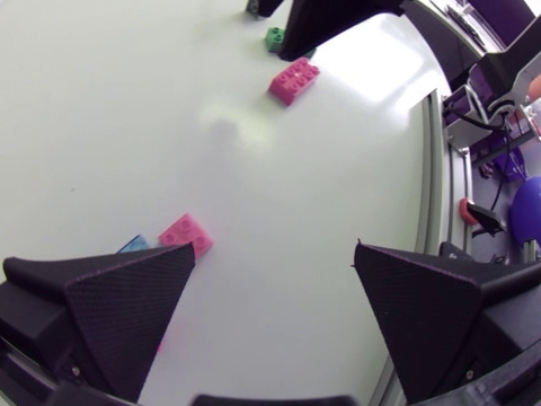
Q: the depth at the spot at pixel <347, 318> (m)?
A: Its depth is about 0.224 metres.
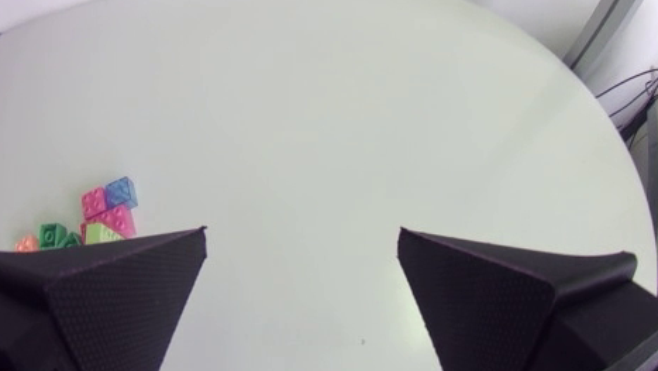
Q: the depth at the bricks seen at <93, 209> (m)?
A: Its depth is about 0.285 metres.
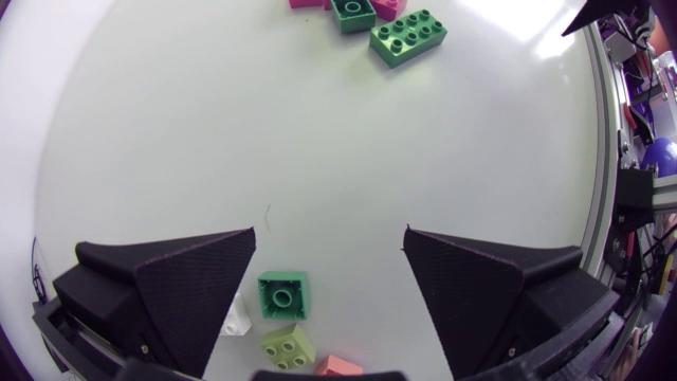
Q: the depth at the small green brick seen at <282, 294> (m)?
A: Its depth is about 0.154 metres.
